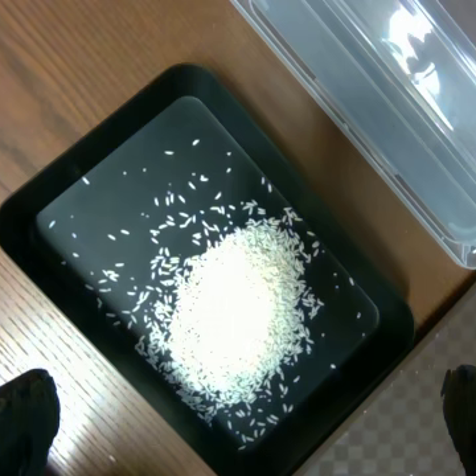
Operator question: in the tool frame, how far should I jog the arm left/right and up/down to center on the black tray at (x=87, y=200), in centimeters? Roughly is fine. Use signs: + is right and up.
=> -12, -4
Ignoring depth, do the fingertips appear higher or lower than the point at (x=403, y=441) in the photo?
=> higher
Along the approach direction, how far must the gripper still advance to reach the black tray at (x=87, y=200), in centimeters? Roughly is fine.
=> 23
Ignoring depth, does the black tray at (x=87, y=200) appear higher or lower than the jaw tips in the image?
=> higher
